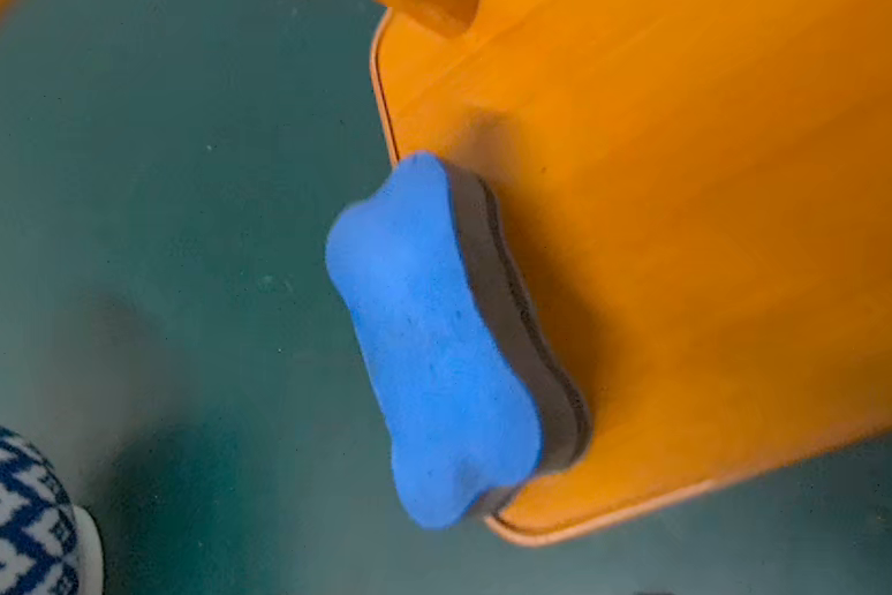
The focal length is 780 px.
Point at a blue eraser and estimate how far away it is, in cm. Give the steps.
Pixel: (481, 404)
Endpoints: (378, 190), (511, 494)
Size in pixels = √((511 − 378)² + (494 − 190)²) = 332 px
Real size ≈ 6.9 cm
Depth = focal length × real size ÷ size in pixels = 780 × 6.9 ÷ 332 = 16.2 cm
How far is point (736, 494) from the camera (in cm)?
14.7
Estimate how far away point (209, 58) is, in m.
0.293
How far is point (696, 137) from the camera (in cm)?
16.1
